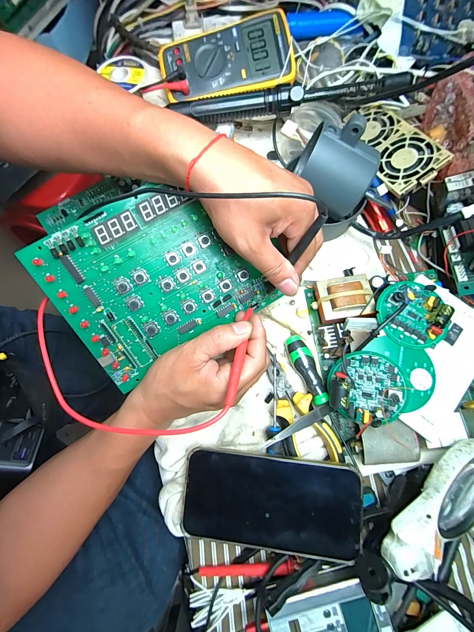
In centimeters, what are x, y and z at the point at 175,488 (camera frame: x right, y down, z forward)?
(-6.2, 17.5, 27.6)

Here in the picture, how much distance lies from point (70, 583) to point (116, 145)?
0.420 metres

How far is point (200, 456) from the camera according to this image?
264 millimetres

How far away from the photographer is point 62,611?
10.76 inches

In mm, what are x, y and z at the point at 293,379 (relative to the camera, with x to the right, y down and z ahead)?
(64, 72, 307)

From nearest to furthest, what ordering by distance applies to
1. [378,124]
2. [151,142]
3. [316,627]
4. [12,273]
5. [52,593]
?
[151,142]
[316,627]
[52,593]
[378,124]
[12,273]

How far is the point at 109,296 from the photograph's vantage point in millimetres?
261

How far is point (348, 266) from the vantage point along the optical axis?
34.7 cm

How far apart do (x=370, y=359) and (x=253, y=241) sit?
0.166 metres

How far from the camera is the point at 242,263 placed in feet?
0.932

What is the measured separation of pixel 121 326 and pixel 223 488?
0.606 ft

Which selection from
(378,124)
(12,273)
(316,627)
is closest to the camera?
(316,627)

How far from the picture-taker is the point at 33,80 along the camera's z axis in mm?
196

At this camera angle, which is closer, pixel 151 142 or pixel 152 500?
pixel 151 142

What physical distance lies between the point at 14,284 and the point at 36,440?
106.9 centimetres

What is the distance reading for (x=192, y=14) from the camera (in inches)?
16.40

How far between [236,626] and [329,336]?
0.963ft

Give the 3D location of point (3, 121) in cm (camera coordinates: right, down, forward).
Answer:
(-18.0, -15.0, 21.0)

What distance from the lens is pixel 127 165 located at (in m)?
0.223

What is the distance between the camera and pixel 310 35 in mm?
401

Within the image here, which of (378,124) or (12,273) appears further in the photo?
(12,273)

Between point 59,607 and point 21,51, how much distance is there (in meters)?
0.489

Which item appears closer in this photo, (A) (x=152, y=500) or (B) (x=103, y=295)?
(B) (x=103, y=295)
